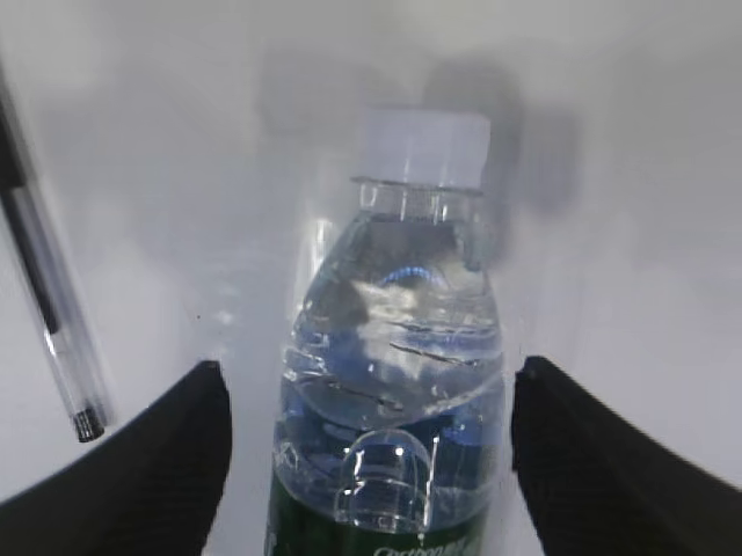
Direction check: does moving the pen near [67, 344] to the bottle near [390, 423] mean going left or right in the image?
Right
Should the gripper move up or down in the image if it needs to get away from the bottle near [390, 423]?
Up
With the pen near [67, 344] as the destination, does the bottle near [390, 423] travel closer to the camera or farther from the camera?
Farther
